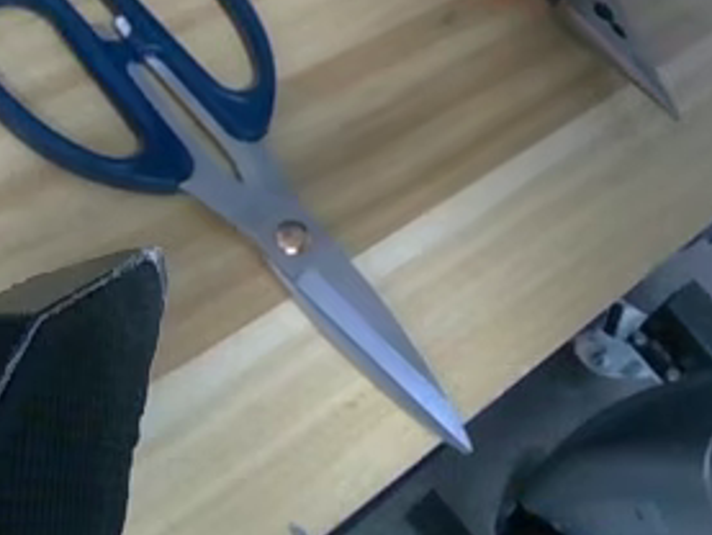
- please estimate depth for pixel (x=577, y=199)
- 0.322 meters
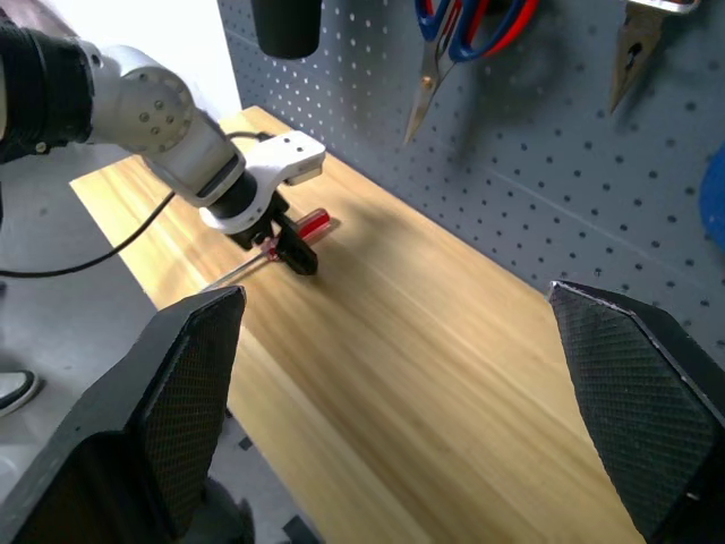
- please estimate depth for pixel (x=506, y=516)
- 0.312 meters
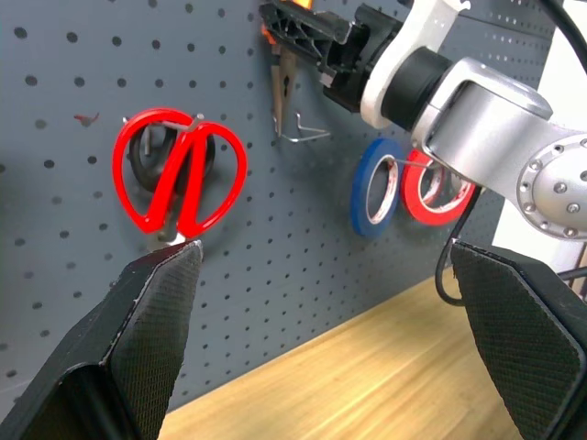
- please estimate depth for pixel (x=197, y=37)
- 0.260 meters
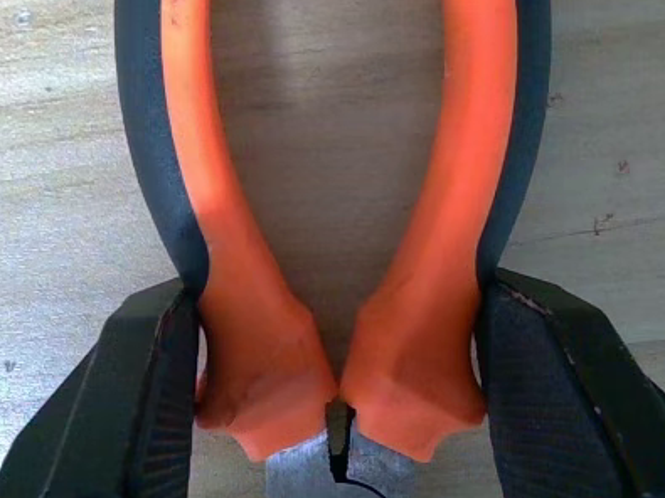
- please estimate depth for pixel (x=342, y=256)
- 0.101 meters
